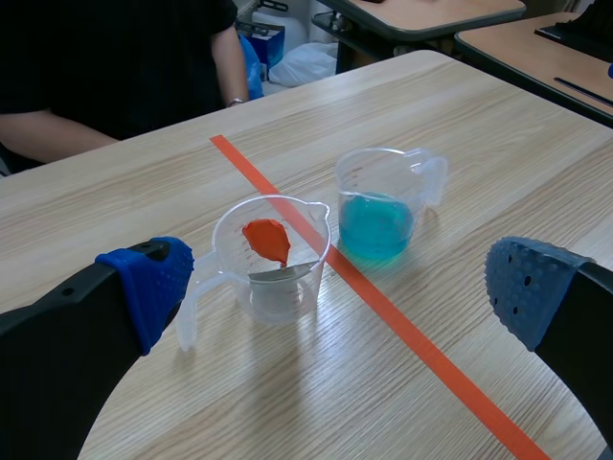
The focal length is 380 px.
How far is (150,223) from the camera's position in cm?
42.3

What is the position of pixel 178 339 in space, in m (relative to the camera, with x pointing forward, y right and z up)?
(0.328, -0.115, -0.089)

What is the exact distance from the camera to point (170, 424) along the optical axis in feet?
0.926

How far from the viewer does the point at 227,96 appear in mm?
829

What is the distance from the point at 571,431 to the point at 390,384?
14.1cm

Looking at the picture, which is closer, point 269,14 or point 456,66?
point 456,66

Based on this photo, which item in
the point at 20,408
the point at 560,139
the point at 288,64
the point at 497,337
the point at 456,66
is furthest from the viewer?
the point at 288,64

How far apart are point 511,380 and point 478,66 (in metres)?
0.733

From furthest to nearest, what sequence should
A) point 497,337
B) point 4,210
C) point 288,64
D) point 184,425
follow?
point 288,64 > point 4,210 > point 497,337 > point 184,425

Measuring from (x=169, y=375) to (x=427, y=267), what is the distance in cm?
26.5

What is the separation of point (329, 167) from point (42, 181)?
1.187 ft

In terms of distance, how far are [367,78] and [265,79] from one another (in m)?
1.736

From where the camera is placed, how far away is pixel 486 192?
48.0 centimetres

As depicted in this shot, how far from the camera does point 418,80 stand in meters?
0.689

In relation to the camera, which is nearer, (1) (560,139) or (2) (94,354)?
(2) (94,354)

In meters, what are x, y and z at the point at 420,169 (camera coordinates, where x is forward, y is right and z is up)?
(0.381, 0.112, 0.069)

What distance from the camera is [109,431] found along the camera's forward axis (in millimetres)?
277

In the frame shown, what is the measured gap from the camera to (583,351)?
79 millimetres

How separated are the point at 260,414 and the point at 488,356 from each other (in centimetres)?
20.1

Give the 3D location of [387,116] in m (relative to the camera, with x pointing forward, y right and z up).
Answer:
(0.599, 0.124, 0.194)

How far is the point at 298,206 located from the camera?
1.063 ft

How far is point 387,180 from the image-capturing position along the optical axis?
40.3 centimetres

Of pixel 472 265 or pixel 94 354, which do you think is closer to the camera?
pixel 94 354
